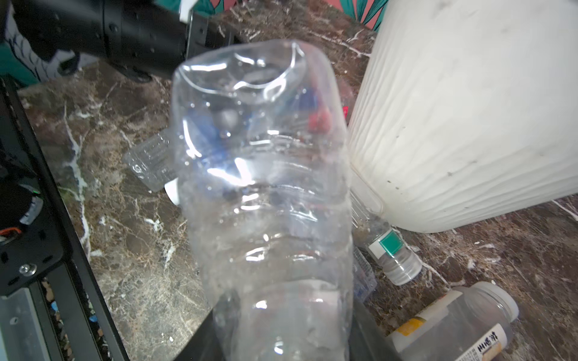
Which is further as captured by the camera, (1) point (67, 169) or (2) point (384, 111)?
(1) point (67, 169)

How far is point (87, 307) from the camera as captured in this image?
0.243 m

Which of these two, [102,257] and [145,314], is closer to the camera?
[145,314]

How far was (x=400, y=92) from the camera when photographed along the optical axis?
0.168 meters

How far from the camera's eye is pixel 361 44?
0.484 metres

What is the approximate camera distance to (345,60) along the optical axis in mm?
456

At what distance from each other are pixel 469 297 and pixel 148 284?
14.55 inches

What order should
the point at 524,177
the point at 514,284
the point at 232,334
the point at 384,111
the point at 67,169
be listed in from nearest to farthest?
the point at 232,334, the point at 524,177, the point at 384,111, the point at 514,284, the point at 67,169

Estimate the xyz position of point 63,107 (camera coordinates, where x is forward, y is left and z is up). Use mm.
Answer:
(367, 405, 135)

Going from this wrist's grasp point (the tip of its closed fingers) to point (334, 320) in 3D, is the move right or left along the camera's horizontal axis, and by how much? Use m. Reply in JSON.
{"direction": "right", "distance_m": 0.017}

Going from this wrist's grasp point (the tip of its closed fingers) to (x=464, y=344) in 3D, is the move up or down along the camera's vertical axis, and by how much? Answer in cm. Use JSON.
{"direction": "down", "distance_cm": 8.8}

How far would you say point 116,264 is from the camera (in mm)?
259

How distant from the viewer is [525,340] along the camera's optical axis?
24.1 centimetres

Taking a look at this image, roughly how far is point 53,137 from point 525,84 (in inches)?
22.30

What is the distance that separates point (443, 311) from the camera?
0.211 metres

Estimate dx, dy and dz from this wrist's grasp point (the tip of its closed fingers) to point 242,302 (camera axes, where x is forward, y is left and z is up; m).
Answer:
(-0.024, 0.014, 0.013)

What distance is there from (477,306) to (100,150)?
54.5 centimetres

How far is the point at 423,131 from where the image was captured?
6.54 inches

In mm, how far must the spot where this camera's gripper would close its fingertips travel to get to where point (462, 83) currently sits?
161

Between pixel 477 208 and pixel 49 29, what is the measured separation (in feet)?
1.259

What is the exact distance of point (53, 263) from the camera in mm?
251

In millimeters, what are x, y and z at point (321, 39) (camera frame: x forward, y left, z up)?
(486, -84, 330)

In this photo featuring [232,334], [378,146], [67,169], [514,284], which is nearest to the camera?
[232,334]

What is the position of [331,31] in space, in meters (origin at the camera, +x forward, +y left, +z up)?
(0.504, -0.113, 0.362)

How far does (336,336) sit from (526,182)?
187mm

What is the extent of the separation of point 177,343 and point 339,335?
24.2 centimetres

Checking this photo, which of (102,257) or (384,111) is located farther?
(102,257)
